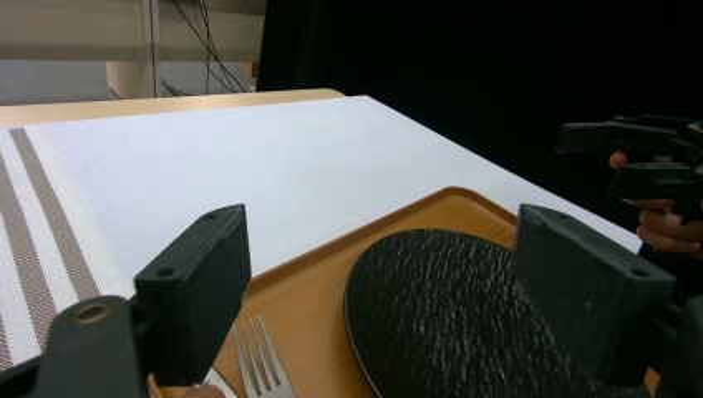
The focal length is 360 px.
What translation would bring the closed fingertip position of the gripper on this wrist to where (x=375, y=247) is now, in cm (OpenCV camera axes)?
(1.0, 3.2, 17.6)

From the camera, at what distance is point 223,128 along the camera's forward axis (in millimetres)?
459

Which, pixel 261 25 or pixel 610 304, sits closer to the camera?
pixel 610 304

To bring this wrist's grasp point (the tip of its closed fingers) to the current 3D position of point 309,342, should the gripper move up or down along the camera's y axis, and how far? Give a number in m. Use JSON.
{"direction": "down", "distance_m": 0.086}

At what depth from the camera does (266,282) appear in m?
0.263

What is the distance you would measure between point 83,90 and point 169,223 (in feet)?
4.720

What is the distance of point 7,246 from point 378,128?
469mm

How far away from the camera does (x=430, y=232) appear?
0.326m

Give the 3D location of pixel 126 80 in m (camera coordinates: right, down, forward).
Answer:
(-0.909, -0.482, 1.445)

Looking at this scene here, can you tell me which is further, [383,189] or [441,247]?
[383,189]

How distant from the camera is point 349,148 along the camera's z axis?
49.9cm

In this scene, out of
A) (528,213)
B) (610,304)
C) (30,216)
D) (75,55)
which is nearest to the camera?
(610,304)

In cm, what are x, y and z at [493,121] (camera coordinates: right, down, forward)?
(39.7, -21.7, 100.5)

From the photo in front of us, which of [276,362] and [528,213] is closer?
[528,213]

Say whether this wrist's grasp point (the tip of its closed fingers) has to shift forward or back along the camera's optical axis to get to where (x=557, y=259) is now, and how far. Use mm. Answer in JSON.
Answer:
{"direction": "back", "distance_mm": 27}

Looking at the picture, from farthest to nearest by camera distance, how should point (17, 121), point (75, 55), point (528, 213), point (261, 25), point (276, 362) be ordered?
point (261, 25) → point (75, 55) → point (17, 121) → point (276, 362) → point (528, 213)

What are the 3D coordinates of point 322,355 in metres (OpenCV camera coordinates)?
(-0.018, 0.100, 0.229)

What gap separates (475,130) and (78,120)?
930mm

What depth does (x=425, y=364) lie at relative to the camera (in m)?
0.226

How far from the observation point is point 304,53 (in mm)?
1375

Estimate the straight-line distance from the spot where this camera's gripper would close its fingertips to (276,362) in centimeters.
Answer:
14.9

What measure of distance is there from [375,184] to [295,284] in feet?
0.630

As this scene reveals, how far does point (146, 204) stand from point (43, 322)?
0.400 ft

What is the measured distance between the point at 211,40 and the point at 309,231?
1.511 metres

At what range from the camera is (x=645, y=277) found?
66 mm

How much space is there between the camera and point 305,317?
250mm

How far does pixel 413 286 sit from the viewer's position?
28.0 cm
